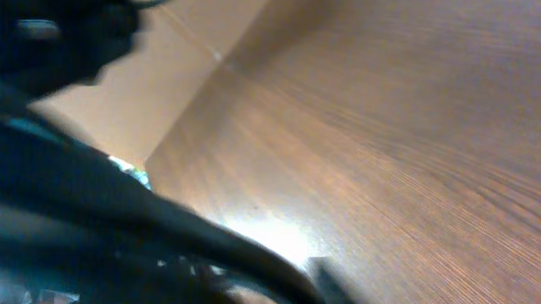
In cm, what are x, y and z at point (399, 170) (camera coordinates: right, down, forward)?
(15.4, 2.3, 38.8)

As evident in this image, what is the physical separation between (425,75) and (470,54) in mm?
54

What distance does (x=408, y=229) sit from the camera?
1.133 feet

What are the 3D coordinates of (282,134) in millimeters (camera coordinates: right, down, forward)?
(21, -31, 574)

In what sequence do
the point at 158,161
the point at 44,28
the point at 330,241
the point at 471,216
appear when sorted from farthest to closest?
the point at 158,161
the point at 330,241
the point at 471,216
the point at 44,28

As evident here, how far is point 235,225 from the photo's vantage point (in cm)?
53.2

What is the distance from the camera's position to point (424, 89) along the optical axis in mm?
424

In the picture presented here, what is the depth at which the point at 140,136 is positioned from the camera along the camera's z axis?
90.9 cm

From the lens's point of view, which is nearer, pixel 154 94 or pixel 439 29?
pixel 439 29

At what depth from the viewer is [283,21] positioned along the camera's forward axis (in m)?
0.803

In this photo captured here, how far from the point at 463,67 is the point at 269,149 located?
312mm

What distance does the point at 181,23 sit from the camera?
0.855 m

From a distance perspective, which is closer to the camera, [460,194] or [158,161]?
[460,194]

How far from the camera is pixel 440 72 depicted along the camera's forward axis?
1.379 feet

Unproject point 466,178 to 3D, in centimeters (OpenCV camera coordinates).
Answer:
(20.0, 2.7, 33.3)

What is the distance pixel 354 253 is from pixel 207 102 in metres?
0.607

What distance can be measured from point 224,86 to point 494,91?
613 millimetres

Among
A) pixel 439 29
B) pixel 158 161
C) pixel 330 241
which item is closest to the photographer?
pixel 330 241

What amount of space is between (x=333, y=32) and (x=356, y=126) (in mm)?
252

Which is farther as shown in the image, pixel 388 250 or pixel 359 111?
pixel 359 111

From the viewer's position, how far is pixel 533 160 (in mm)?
304

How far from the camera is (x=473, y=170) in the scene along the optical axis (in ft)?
1.093

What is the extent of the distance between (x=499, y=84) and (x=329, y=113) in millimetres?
222
